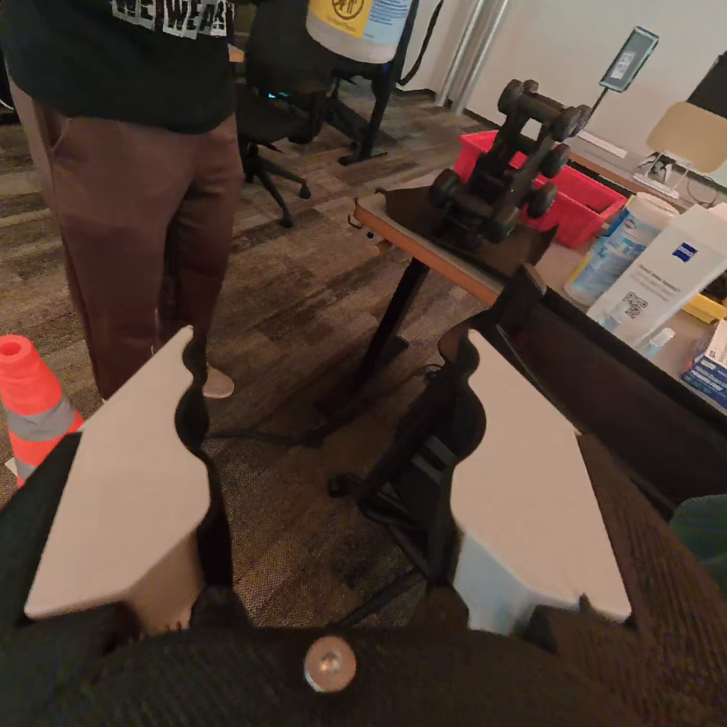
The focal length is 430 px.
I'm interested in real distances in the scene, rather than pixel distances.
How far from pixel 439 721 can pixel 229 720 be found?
0.073 ft

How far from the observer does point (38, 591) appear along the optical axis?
0.057 meters

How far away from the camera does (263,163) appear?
230.7cm

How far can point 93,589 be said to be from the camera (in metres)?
0.058

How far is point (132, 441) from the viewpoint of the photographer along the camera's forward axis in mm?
83

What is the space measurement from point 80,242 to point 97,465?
0.833 metres

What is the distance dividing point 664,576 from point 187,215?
1.011 meters

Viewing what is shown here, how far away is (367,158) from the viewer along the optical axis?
10.739 feet

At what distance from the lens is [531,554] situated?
0.224 ft

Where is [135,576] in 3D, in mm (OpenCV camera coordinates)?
(-33, 31, 60)

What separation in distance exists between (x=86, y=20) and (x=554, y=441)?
2.452 ft

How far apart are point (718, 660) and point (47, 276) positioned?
6.307ft

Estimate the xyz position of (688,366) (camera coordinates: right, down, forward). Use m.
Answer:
(0.612, 0.005, 0.869)

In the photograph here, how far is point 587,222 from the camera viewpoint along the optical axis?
1087 millimetres

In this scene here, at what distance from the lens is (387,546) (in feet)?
4.114

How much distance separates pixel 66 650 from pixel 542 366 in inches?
18.17

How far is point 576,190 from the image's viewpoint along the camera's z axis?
4.236 ft

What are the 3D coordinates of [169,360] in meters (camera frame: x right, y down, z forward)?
(-0.050, -0.001, 0.108)
